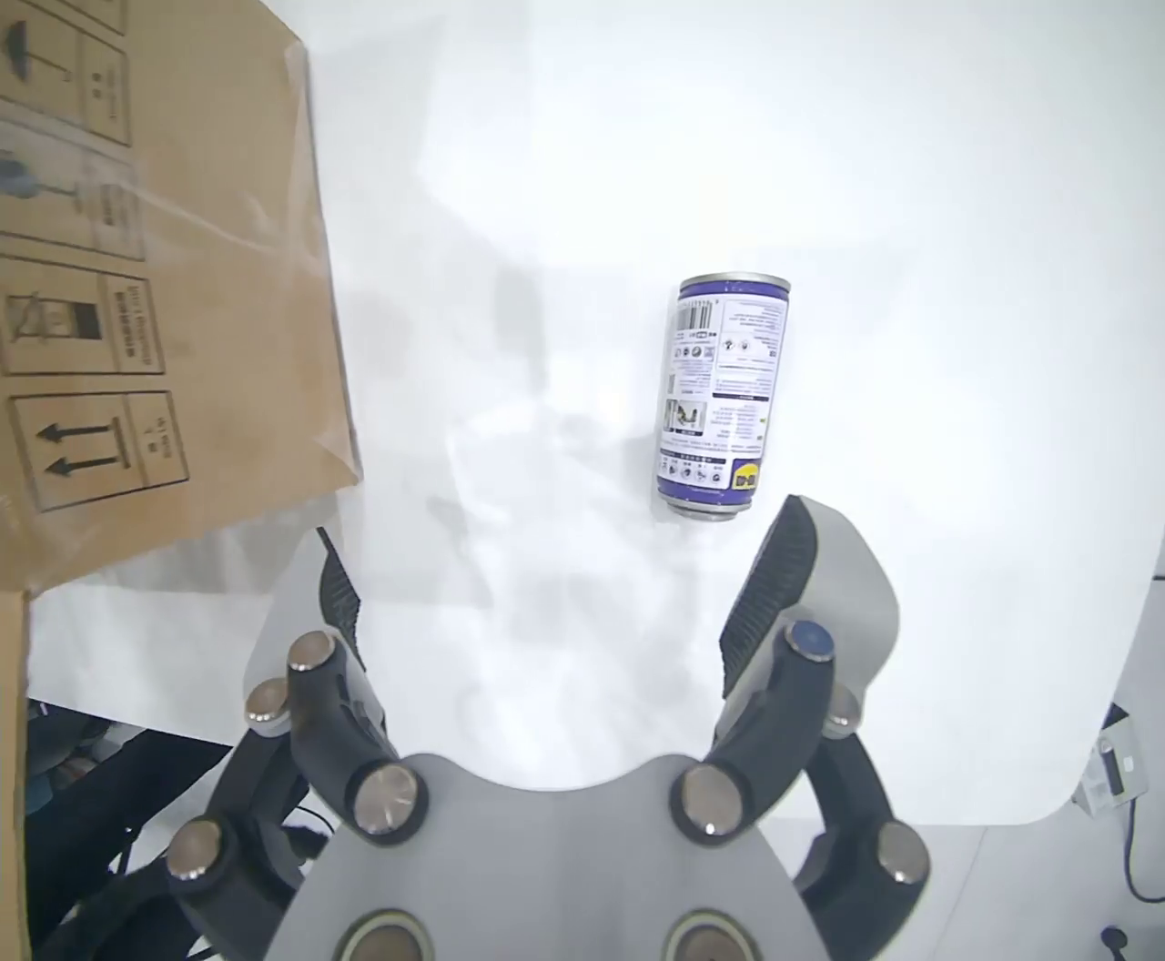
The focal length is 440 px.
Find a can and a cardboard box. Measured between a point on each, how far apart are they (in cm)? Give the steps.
Can: at (730, 318), depth: about 17.1 cm
Cardboard box: at (171, 371), depth: about 15.2 cm
Difference across the image: about 20.9 cm
Depth difference = 17.1 - 15.2 = 1.9 cm
Straight-line distance = sqrt(difference across the image^2 + depth difference^2) = sqrt(20.9^2 + 1.9^2) = 21.0 cm
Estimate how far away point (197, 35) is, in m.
0.149
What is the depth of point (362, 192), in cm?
22.5
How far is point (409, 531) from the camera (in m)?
0.267
